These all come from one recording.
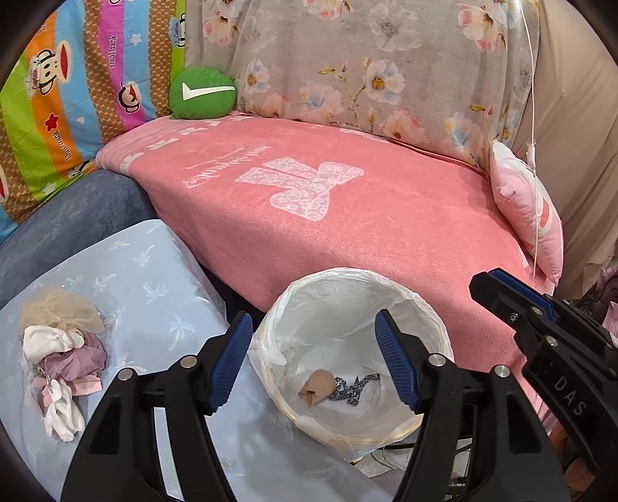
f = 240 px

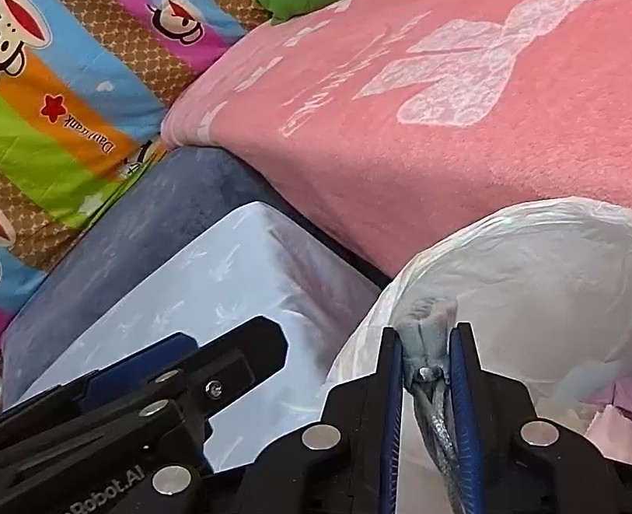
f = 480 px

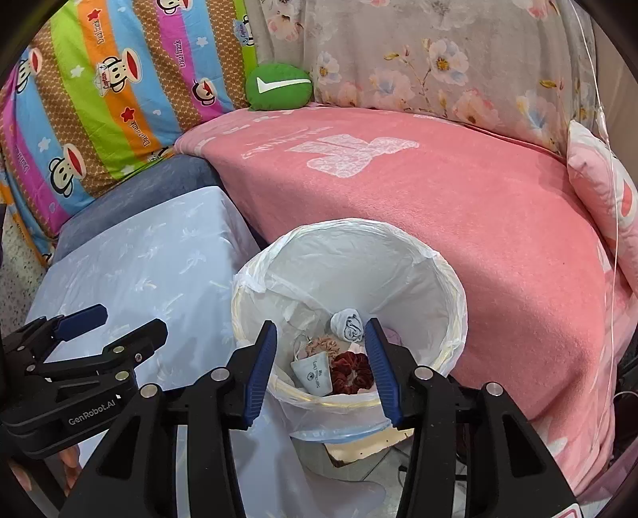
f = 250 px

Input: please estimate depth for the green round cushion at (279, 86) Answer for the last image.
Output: 986 mm
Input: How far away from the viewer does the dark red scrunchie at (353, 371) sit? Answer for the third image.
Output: 351 mm
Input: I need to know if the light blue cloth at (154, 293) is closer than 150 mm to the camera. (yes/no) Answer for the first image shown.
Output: No
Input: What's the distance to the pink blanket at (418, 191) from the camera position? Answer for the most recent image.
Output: 346 mm
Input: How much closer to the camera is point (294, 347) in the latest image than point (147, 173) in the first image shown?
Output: 108 mm
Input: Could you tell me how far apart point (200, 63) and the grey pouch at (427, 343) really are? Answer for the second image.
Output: 1251 mm
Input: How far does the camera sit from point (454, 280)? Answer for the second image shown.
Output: 339 mm
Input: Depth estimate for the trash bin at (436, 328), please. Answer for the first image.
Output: 290 mm
